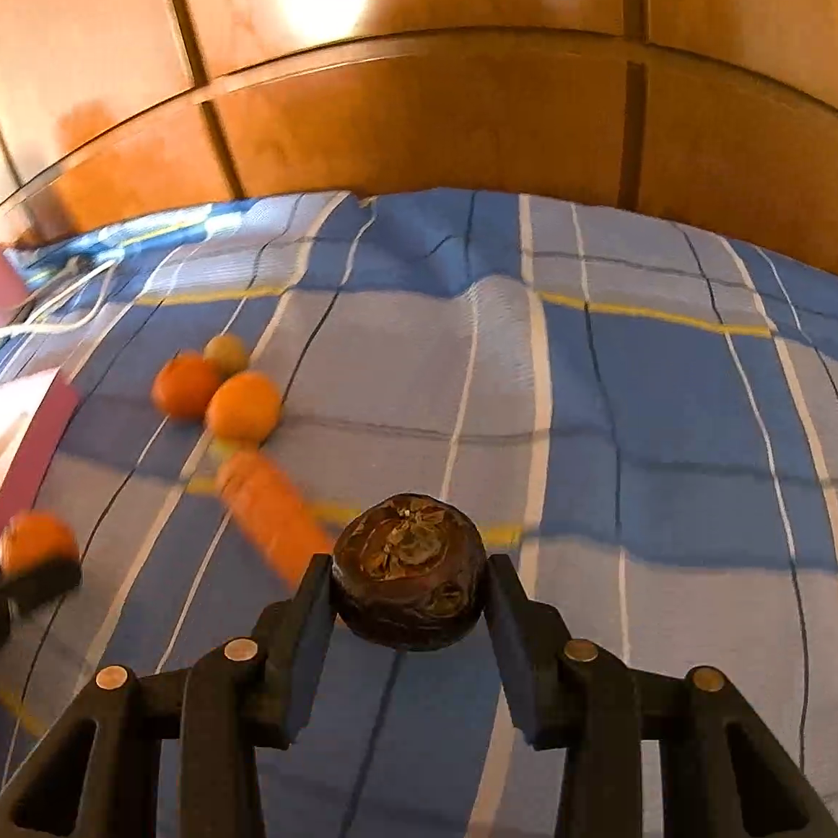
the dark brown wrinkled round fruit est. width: 1.5 inches
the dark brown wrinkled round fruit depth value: 4.2 inches
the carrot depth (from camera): 6.5 inches
